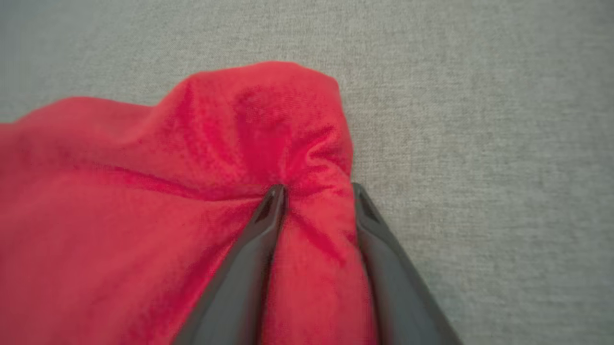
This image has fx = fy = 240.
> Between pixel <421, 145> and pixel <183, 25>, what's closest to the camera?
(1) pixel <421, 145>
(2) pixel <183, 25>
(1)
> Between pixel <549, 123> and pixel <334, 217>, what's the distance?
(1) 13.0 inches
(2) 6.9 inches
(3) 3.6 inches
(3)
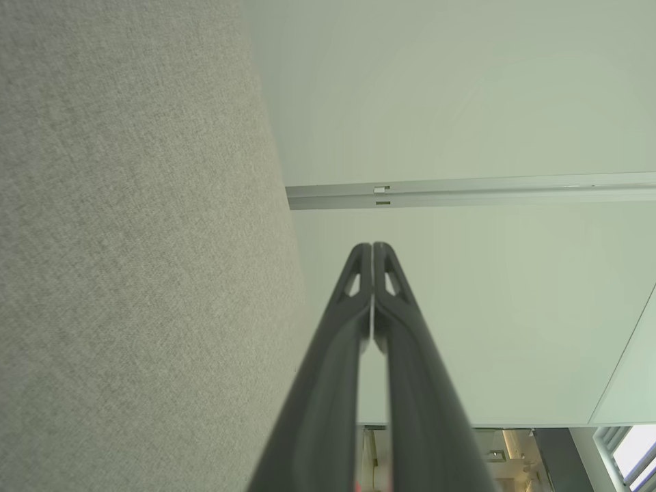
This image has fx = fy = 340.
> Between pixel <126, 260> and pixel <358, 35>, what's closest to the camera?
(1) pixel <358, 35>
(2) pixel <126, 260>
(2)
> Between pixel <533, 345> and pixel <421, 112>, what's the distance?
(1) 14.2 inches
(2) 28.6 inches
(2)
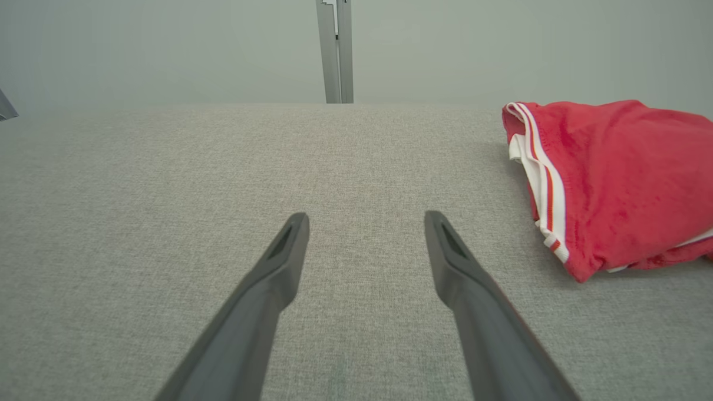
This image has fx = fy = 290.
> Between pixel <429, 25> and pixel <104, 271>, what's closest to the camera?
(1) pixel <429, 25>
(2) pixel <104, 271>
(2)
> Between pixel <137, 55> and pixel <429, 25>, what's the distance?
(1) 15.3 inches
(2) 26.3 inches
(2)
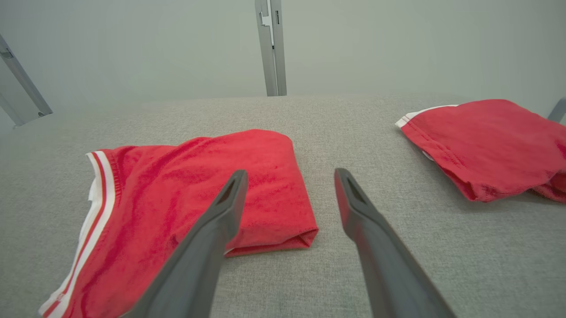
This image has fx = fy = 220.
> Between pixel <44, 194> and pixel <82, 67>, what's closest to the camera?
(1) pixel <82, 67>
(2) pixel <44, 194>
(2)
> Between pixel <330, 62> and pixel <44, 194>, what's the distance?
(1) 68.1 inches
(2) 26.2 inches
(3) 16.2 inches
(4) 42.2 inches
(2)
